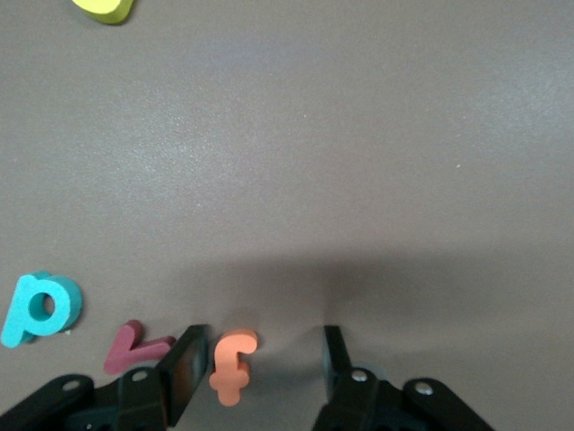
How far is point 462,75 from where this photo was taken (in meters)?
0.155

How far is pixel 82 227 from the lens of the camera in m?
0.152

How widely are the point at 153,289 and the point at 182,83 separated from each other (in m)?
0.091

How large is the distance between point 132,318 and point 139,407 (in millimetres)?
63

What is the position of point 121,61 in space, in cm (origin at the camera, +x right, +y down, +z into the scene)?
(-7.3, -6.7, 15.3)

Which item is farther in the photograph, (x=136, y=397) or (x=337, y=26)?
(x=337, y=26)

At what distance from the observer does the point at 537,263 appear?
155mm

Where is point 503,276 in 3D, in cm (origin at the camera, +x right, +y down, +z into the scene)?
(9.7, 2.8, 15.5)

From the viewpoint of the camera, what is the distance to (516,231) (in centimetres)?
15.5

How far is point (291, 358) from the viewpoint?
0.154m

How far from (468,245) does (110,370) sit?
162mm

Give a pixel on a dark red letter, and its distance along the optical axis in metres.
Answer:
(133,346), 0.144 metres

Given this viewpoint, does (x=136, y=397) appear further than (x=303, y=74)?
No

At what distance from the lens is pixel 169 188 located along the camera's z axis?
15.3cm

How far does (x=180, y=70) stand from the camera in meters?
0.153

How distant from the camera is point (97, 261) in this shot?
15.2 cm
